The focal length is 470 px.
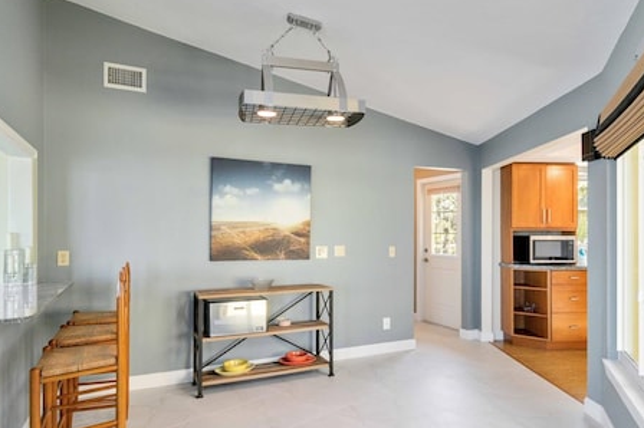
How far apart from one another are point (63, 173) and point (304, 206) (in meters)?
1.93

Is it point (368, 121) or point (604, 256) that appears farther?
point (368, 121)

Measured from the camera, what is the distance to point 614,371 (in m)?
2.53

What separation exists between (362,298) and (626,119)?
3.20 m

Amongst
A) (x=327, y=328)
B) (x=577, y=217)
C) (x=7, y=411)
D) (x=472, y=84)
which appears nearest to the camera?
(x=7, y=411)

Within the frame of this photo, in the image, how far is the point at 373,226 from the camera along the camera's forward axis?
4.88 m

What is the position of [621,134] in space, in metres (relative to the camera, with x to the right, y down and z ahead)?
(1.47, -0.39, 2.19)

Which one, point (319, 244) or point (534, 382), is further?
point (319, 244)

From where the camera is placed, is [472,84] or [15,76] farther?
[472,84]

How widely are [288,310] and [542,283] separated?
9.89 ft

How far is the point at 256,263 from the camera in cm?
435

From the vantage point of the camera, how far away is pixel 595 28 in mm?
2535

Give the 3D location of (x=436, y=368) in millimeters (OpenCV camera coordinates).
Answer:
(1080, 1458, 4272)

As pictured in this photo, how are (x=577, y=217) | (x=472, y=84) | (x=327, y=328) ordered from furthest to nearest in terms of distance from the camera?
(x=577, y=217) → (x=327, y=328) → (x=472, y=84)

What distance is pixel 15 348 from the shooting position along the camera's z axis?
112 inches

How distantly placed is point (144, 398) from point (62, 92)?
7.96 ft

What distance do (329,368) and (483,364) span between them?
5.01 feet

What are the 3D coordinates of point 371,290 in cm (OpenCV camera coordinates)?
(53, 81, 485)

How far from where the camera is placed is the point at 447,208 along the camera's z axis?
249 inches

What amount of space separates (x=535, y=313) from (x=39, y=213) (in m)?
4.96

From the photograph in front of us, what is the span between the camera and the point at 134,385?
12.9ft

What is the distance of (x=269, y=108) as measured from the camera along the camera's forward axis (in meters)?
3.19

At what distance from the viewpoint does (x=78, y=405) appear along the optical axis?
2.69 m
